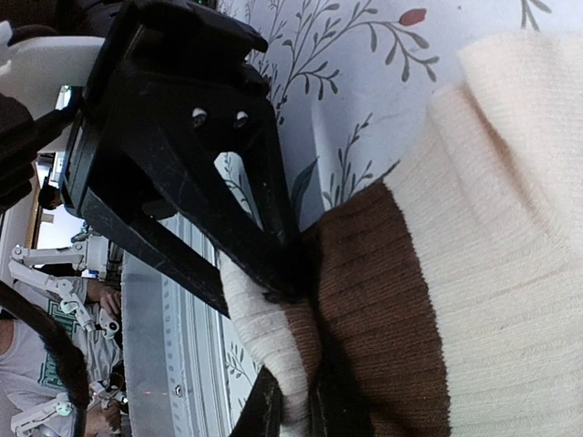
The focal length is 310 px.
Would you say the brown fabric at (381, 341) is less than 1.9 centimetres from the gripper's fingertips? Reply YES or NO. NO
